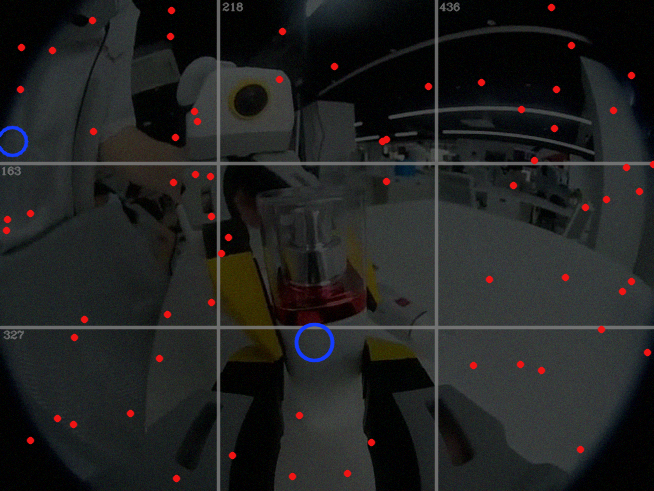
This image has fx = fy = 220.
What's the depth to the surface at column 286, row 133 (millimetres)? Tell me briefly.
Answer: It's about 138 mm away.
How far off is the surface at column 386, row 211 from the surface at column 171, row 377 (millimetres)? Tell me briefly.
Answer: I get 824 mm.
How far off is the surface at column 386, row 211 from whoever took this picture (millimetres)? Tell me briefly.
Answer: The surface at column 386, row 211 sits about 815 mm away.
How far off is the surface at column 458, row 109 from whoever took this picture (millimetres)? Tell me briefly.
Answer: The camera is 3356 mm from the surface at column 458, row 109.
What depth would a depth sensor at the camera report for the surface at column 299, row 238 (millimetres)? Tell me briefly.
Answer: It's about 76 mm away.
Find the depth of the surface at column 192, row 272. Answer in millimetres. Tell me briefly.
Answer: Approximately 387 mm.
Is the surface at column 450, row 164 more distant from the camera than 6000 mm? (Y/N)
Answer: N
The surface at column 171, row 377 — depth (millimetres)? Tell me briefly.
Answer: That's 153 mm.
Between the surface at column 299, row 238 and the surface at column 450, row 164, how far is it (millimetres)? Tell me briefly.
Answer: My estimate is 5441 mm.
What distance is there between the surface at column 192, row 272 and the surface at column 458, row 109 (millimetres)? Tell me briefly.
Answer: Somewhere around 5335 mm.
